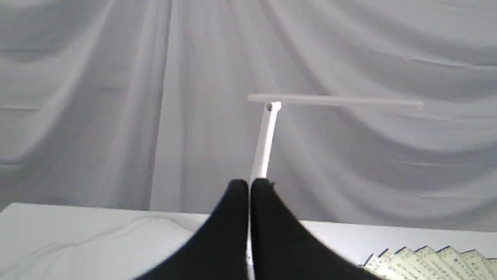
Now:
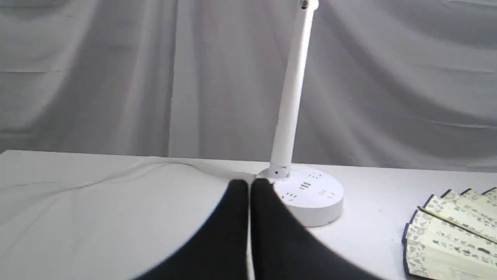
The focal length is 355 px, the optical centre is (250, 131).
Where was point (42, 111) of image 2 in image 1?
[33, 144]
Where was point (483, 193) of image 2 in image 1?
[415, 251]
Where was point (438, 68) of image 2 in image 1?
[400, 117]
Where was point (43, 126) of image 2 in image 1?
[34, 159]
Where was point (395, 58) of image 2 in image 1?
[362, 107]
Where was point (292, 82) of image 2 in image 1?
[260, 164]
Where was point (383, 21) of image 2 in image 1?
[351, 75]
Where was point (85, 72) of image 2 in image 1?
[77, 111]
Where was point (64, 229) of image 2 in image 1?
out of view
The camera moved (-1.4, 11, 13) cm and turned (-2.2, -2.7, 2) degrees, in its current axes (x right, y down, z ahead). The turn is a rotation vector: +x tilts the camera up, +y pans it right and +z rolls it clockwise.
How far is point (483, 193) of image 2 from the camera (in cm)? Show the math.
In image 1: (415, 251)
Lens distortion: small
With the camera's turn undone = (415, 251) rotated by (2.2, 2.7, -2) degrees = (438, 232)
Shift in x = 438 - 483 = -45 px
Pixels from centre = 438 - 250 = 188 px
Depth = (focal length · move right - pixels from centre · move ahead) / shift = (355 · (-1.4) - 188 · 13) / (-45) = (-497 - 2444) / (-45) = -2941 / (-45) = 65.4 cm
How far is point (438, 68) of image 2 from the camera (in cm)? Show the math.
In image 1: (400, 117)
Lens distortion: small
With the camera's turn undone = (400, 117) rotated by (2.2, 2.7, -2) degrees = (420, 97)
Shift in y = 97 - 68 = 29 px
Pixels from centre = 97 - 131 = -34 px
Depth = (focal length · move down - pixels from centre · move ahead) / shift = (355 · 11 - (-34) · 13) / 29 = (3905 - (-442)) / 29 = 4347 / 29 = 149.9 cm
